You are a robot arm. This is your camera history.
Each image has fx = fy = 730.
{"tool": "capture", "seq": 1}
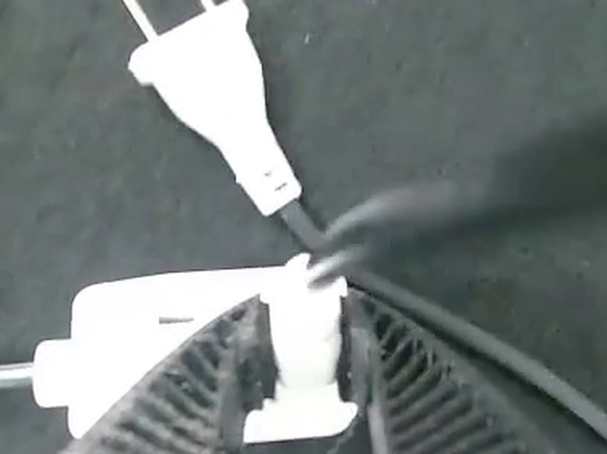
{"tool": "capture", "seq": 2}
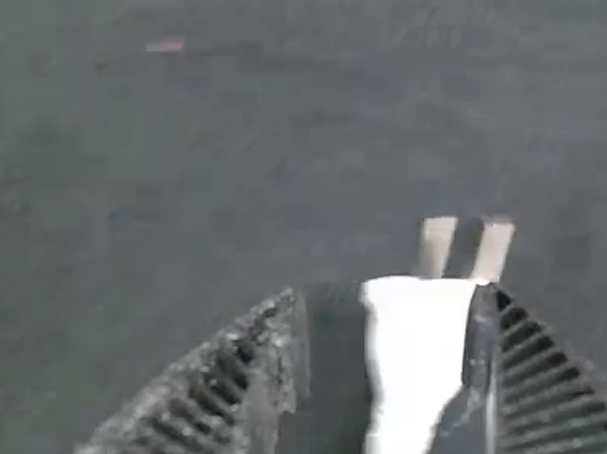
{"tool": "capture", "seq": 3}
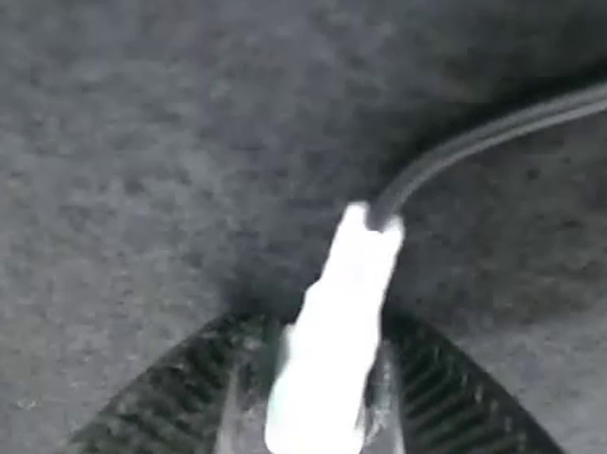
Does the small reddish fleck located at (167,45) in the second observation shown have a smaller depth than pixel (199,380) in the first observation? nope
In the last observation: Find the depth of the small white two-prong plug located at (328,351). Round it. ~5 inches
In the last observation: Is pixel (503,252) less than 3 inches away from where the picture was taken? nope
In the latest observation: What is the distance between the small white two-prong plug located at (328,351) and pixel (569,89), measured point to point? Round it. ~2 inches
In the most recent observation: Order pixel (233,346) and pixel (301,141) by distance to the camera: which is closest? pixel (301,141)
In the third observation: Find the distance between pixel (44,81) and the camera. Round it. ~3 inches
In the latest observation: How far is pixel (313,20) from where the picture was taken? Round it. ~3 inches
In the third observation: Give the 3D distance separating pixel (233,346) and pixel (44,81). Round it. ~2 inches
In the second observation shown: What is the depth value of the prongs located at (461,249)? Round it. ~6 inches
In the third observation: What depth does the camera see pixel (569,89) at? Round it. ~3 inches
